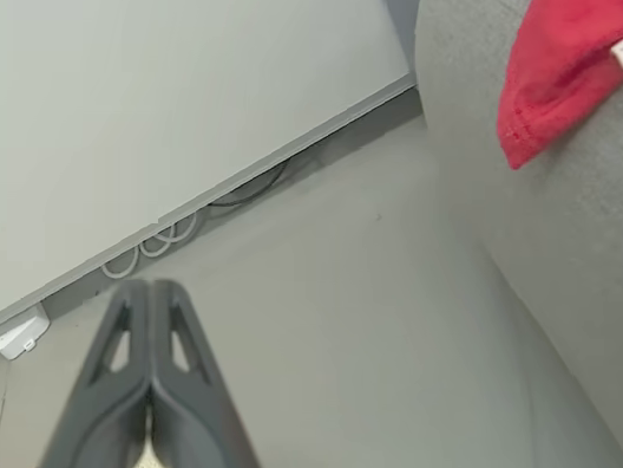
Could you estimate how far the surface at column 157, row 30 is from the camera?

24.9 inches

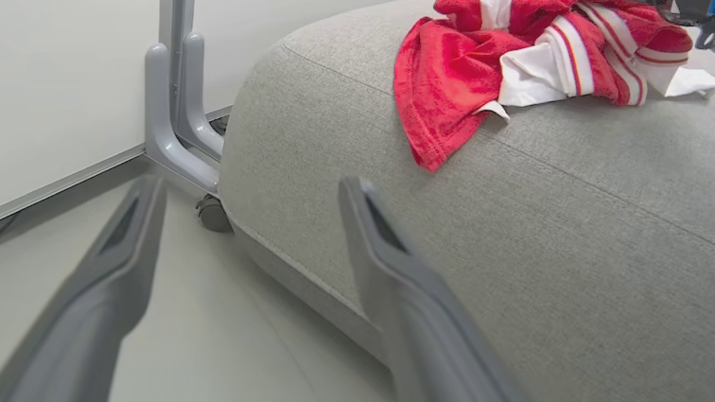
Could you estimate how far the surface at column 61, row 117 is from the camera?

20.8 inches

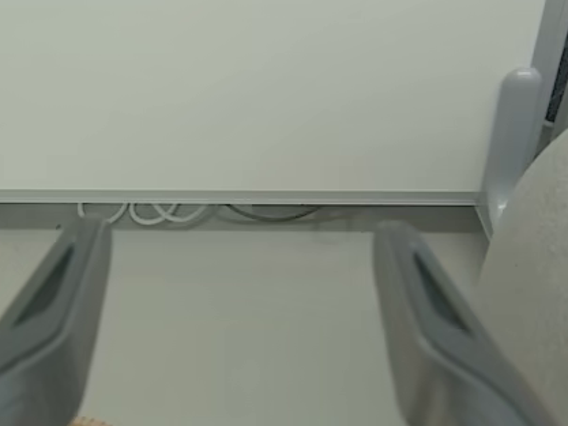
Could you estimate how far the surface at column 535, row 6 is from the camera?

26.0 inches

